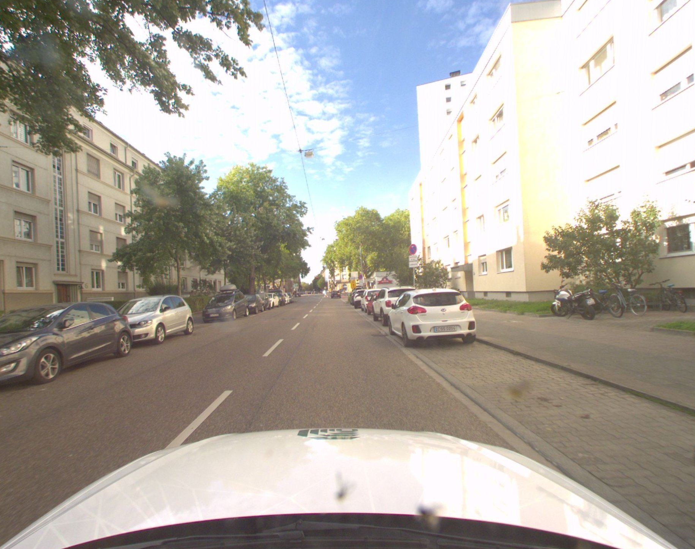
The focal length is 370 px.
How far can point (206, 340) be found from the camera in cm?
1121

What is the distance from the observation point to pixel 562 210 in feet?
65.9

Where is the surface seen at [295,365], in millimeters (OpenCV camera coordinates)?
(-1065, 1799, 7266)

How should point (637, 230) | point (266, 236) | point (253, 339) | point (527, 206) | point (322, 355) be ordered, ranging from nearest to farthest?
point (322, 355)
point (253, 339)
point (637, 230)
point (527, 206)
point (266, 236)

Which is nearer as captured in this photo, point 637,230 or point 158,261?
point 637,230

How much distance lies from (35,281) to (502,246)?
1148 inches

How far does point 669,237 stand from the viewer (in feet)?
48.0

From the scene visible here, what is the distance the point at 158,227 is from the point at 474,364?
19833 mm

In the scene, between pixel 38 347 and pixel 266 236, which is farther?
pixel 266 236

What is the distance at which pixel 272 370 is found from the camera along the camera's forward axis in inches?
268

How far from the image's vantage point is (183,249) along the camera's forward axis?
26.2m

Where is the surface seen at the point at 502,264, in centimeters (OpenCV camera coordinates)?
(957, -62, 2387)

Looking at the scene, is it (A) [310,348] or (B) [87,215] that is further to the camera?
(B) [87,215]

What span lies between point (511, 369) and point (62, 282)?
28182mm

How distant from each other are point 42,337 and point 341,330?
9.40 m

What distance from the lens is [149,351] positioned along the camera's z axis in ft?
30.7

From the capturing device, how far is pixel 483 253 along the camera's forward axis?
2642 centimetres

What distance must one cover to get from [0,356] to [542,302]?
1873 centimetres

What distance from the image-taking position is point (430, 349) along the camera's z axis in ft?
29.9

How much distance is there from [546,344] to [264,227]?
3923 centimetres

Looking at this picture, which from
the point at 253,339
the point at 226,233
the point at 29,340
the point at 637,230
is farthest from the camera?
the point at 226,233

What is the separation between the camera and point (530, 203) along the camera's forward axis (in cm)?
2017

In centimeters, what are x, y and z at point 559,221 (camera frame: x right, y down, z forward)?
(1090, -270, 2009)
